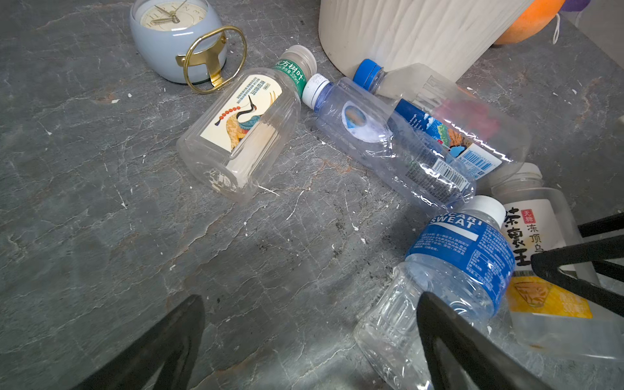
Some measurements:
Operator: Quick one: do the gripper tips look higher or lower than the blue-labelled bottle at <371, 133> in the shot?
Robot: Lower
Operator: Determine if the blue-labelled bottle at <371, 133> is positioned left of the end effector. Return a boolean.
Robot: False
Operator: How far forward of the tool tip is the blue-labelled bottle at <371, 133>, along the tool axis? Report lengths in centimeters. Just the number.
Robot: 13.2
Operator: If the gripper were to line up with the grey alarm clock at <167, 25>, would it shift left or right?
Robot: left
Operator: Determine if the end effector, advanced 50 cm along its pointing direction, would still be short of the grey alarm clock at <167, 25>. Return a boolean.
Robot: False
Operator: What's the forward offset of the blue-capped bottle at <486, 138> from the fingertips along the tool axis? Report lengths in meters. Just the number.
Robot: 0.133
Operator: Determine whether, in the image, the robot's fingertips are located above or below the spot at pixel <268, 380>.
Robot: Above
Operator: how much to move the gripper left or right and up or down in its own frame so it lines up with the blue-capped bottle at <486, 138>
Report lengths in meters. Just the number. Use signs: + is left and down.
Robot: -0.162, -0.033
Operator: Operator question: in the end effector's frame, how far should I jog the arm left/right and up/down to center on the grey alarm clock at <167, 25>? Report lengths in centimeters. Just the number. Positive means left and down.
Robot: 13.8, -12.2
